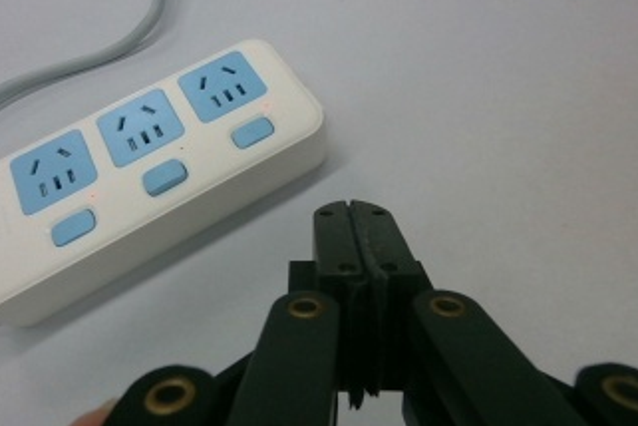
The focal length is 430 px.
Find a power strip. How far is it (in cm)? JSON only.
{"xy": [132, 178], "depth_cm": 18.6}
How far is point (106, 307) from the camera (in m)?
0.192
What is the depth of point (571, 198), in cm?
19.8
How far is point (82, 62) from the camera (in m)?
0.260
